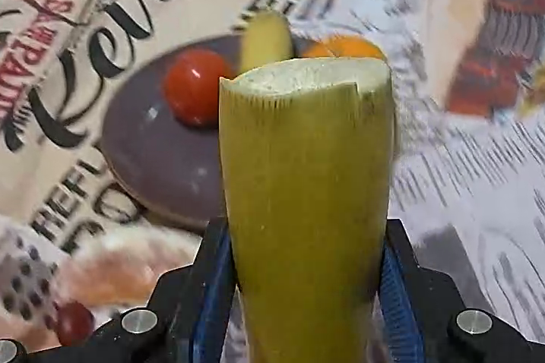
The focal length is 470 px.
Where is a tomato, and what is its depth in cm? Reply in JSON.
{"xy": [190, 84], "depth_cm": 29.5}
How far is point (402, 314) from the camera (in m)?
0.082
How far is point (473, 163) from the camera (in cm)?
27.4
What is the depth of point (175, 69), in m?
0.301
